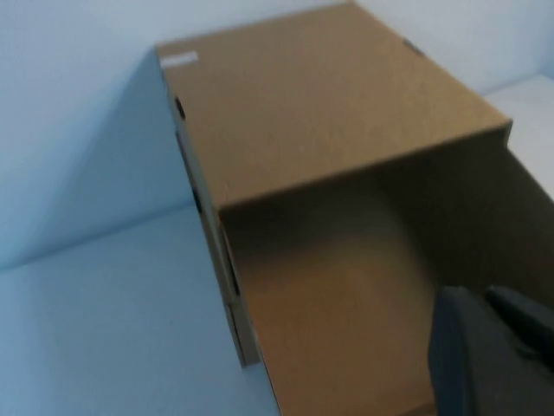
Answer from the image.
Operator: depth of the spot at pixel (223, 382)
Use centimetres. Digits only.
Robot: 62.7
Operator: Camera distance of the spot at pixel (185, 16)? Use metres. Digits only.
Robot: 0.646
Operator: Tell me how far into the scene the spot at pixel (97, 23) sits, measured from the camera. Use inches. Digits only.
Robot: 23.9
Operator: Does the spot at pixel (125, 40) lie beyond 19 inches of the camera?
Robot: Yes
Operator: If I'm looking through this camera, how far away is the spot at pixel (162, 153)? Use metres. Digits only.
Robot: 0.767
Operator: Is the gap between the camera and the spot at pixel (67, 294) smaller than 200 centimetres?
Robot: Yes
